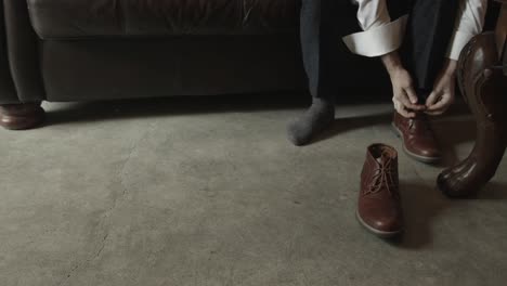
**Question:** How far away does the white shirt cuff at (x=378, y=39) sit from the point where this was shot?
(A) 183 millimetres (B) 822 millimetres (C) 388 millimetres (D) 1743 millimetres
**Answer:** (D)

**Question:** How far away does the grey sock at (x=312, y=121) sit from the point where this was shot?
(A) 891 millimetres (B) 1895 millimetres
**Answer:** (B)

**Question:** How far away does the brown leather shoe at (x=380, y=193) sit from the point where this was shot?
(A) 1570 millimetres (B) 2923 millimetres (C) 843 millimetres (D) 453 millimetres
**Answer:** (A)

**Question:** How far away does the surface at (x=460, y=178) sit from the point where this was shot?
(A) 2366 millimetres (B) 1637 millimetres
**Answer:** (B)

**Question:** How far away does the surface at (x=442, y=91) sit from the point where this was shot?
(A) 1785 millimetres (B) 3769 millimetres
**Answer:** (A)

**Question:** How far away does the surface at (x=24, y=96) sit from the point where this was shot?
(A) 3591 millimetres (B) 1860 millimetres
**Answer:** (B)

